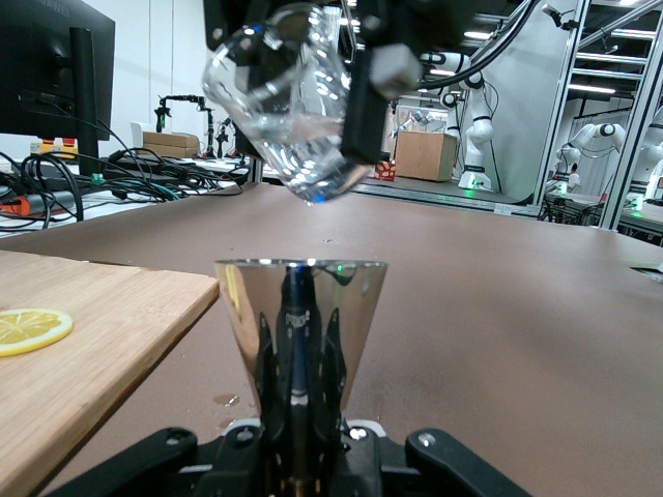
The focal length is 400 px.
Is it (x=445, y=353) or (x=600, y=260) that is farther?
(x=600, y=260)

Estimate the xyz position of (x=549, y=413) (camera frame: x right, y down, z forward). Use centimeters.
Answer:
(13.9, 10.5, 25.9)

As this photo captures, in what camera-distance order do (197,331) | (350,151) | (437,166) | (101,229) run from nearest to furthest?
(350,151) < (197,331) < (101,229) < (437,166)

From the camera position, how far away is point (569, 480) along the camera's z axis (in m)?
0.204

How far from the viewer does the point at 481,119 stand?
239.5 cm

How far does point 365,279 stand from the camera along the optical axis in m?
0.105

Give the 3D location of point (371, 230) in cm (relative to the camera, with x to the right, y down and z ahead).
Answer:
(7.3, -4.5, 80.5)

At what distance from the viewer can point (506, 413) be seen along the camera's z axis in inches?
10.01

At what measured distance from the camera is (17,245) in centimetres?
45.3

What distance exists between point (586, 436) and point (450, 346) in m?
0.116

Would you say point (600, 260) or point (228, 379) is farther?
point (600, 260)

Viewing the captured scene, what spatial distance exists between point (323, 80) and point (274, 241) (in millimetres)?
408

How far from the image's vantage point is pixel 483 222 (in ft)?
3.692

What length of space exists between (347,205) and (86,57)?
695 mm

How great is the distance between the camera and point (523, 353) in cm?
34.1

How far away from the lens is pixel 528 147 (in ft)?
6.925

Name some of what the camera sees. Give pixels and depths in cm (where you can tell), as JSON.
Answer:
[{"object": "shiny metal cone cup", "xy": [301, 322], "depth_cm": 10.0}, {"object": "beaker", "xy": [291, 98]}]

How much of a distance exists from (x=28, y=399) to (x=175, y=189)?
0.865 m
